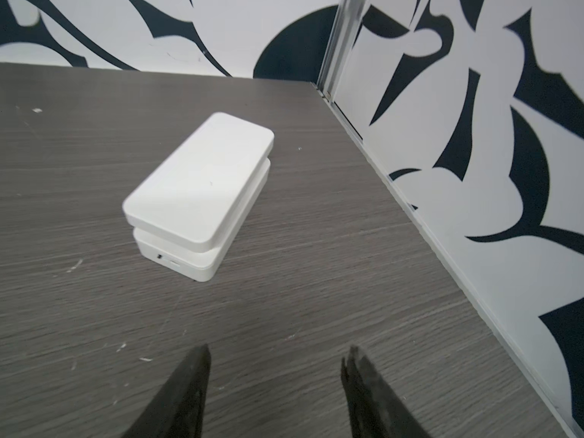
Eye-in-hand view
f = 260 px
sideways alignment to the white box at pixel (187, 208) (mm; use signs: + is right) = -71
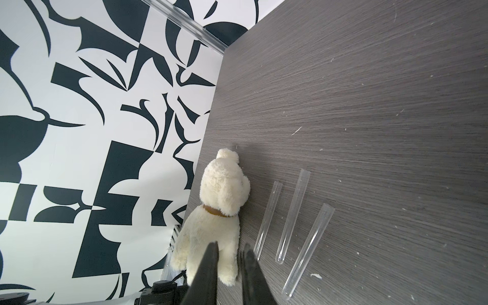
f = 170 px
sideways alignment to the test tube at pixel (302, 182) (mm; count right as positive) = +112
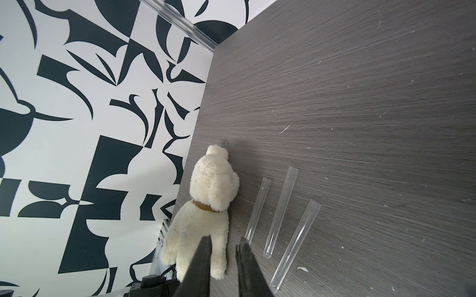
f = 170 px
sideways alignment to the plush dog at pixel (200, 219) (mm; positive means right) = -59
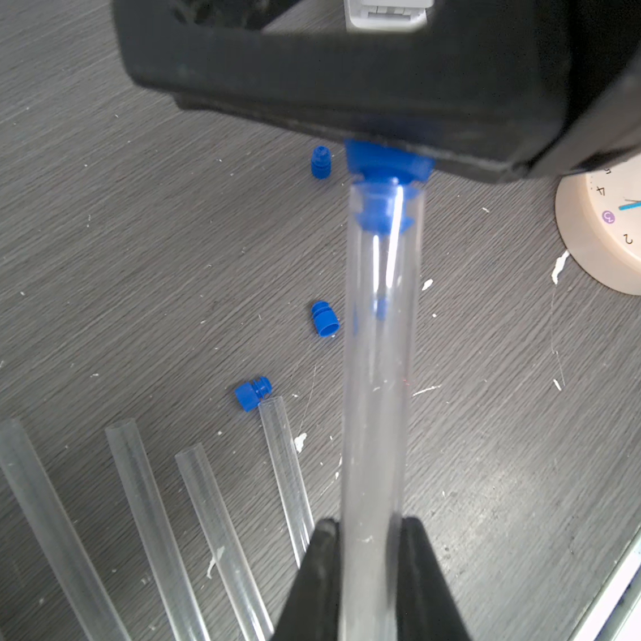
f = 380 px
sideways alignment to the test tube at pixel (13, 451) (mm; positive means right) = -192
